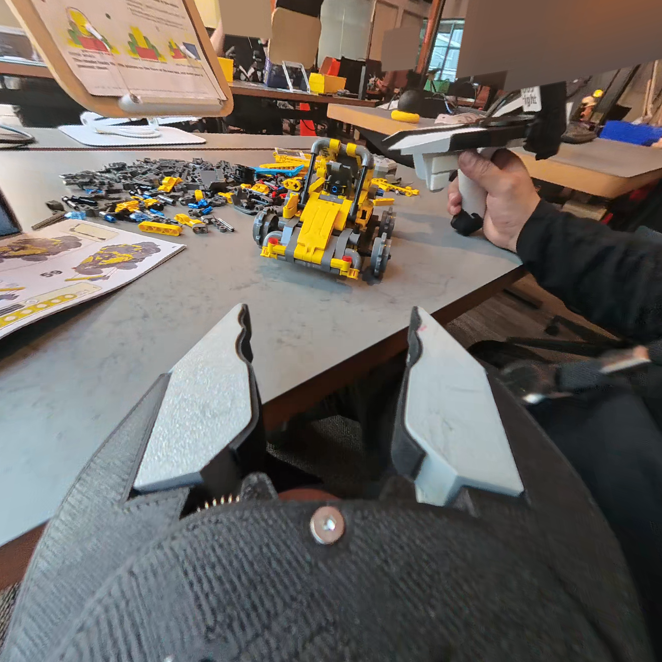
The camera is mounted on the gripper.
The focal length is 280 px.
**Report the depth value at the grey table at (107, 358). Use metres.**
0.162 m

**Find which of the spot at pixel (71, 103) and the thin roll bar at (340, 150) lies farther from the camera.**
the spot at pixel (71, 103)

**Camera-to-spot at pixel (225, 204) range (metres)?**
0.359 m

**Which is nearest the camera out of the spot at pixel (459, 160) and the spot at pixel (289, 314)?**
the spot at pixel (289, 314)

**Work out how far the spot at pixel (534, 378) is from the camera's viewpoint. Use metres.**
0.177 m

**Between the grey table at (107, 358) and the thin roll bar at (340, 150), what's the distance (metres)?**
0.245 m

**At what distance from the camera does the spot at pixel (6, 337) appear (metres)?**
0.164 m

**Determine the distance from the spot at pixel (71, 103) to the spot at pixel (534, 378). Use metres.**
2.016 m

